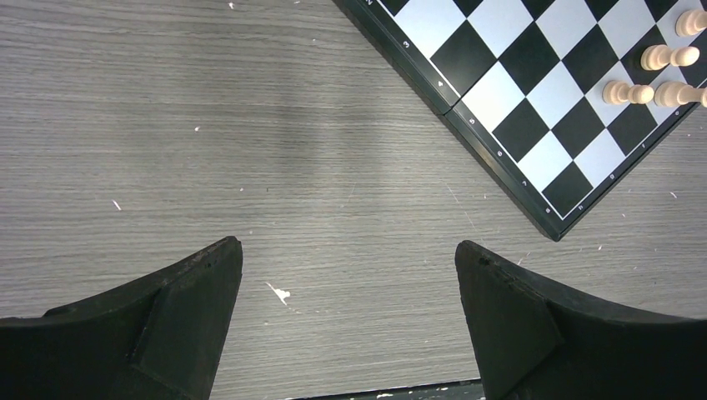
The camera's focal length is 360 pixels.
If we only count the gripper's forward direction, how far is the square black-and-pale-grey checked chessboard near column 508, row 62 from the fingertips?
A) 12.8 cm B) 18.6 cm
A
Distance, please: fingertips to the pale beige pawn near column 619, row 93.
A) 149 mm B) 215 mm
B
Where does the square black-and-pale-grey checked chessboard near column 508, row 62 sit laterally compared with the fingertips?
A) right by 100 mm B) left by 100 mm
A
